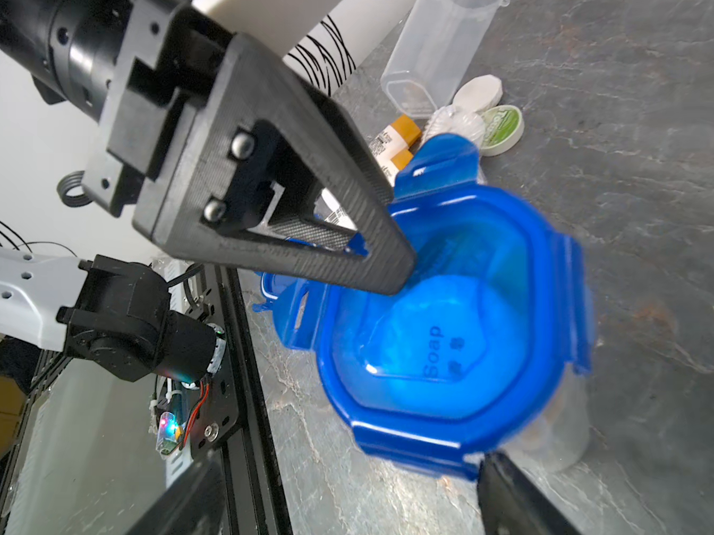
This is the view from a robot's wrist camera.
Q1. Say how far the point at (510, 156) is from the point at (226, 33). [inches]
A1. 10.1 inches

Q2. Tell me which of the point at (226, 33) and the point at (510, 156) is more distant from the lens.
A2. The point at (510, 156)

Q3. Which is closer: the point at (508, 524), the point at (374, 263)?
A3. The point at (508, 524)

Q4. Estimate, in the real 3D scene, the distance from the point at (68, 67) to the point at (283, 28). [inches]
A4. 3.4 inches

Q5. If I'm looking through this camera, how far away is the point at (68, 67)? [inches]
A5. 5.2 inches

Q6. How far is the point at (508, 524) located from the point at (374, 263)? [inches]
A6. 2.8 inches

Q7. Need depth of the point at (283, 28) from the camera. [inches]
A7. 4.6 inches

